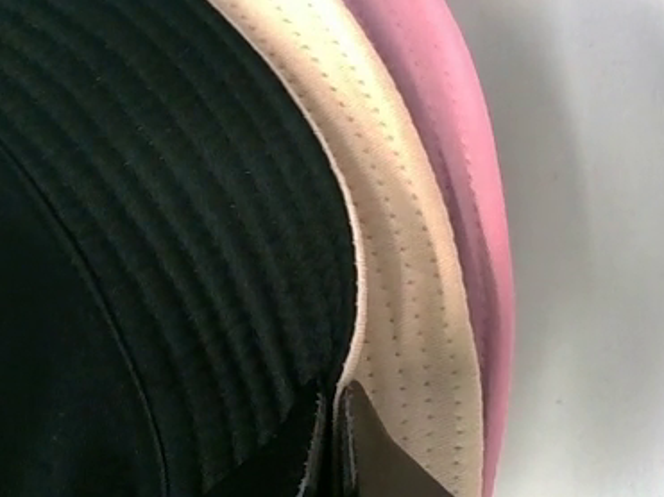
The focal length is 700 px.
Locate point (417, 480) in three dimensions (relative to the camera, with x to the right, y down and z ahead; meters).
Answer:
(0.011, 0.031, 0.091)

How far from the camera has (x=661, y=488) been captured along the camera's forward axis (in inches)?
9.18

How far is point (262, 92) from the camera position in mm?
162

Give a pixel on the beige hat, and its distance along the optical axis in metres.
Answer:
(373, 183), 0.160 metres

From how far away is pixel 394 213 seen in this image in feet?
0.521

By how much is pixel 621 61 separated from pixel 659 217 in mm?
56

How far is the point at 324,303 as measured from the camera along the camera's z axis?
0.153 meters

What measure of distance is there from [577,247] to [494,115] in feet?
0.207

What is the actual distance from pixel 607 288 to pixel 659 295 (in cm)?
1.8

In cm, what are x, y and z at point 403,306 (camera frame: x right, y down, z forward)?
(1.6, 1.3, 16.0)

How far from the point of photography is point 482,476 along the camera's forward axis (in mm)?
162

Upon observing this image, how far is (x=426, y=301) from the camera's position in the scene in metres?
0.158

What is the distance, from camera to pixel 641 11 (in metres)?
0.243

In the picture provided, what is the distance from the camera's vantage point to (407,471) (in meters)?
0.094

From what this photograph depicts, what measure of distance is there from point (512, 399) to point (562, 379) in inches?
0.90
